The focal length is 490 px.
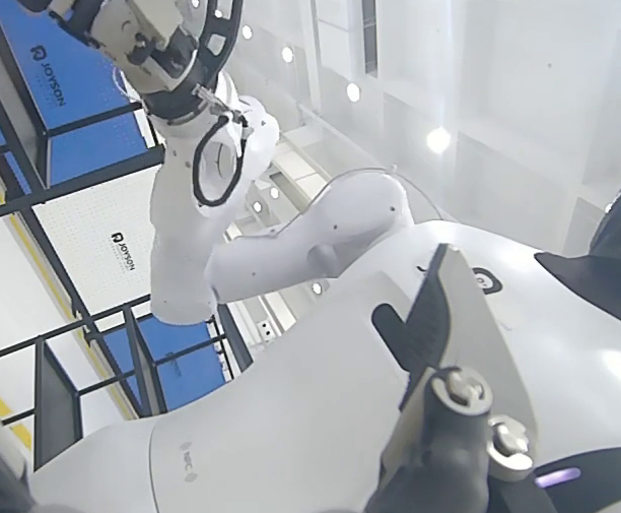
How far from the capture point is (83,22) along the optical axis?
32.3 cm

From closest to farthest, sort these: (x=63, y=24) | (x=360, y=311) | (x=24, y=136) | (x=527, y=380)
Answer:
(x=63, y=24) → (x=527, y=380) → (x=360, y=311) → (x=24, y=136)

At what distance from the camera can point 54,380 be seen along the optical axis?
1.60 metres

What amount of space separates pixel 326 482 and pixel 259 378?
13.3cm

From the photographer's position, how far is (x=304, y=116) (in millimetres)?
6679

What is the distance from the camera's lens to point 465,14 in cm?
447.4

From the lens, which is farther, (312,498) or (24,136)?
(24,136)

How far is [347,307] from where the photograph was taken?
19.14 inches

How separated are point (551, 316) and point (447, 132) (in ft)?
16.38

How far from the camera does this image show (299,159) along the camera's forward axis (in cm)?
650.3

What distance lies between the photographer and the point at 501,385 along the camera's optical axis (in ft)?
0.34

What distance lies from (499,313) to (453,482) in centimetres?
35.8

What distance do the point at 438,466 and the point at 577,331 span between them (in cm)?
39.4

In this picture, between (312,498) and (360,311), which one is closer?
(312,498)

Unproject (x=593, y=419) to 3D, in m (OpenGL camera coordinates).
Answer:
(0.193, -0.112, -0.382)

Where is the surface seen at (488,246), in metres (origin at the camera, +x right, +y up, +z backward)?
(0.161, 0.010, -0.490)

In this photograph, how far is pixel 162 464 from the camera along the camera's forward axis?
1.498ft

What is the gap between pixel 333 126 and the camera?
20.985 ft

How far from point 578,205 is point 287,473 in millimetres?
4772

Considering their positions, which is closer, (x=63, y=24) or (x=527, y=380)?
(x=63, y=24)

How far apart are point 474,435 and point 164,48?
334mm

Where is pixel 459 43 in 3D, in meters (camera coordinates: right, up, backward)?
(1.333, 1.926, -4.636)

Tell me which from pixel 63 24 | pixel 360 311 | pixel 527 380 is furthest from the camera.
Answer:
pixel 360 311
